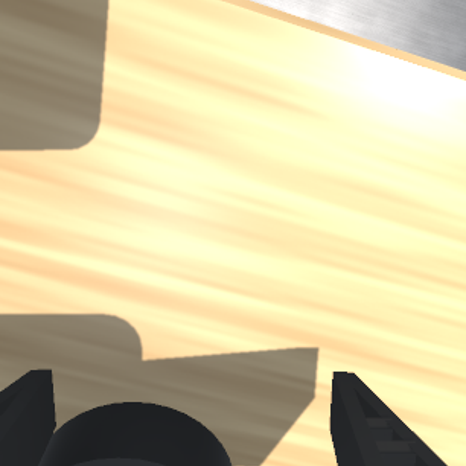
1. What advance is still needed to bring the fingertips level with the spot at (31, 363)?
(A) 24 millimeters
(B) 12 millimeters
B
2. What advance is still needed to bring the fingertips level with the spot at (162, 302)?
12 millimeters
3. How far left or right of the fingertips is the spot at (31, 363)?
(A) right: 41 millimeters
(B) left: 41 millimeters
B
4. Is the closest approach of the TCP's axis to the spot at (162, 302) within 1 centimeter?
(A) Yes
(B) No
B
